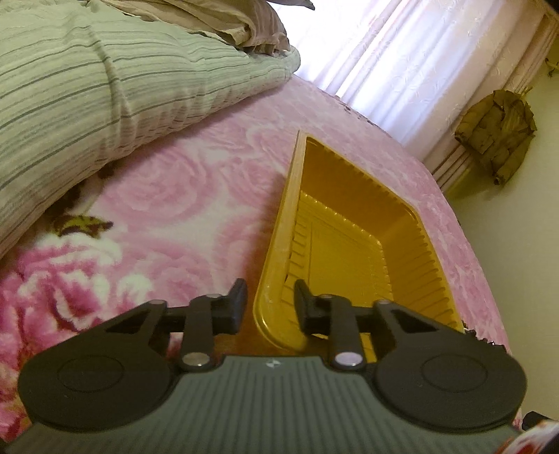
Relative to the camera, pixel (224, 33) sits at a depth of 39.7 cm.
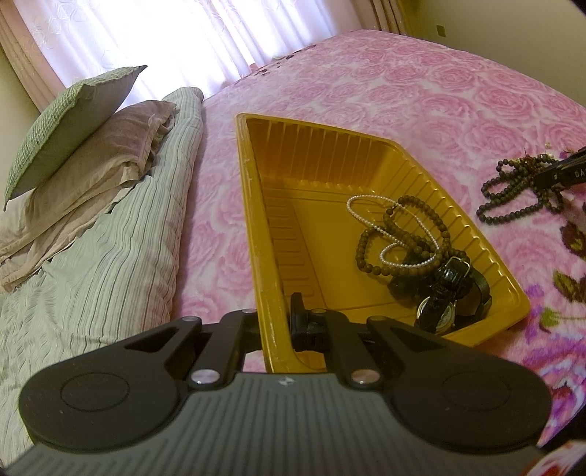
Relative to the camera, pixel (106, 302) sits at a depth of 26.7 cm.
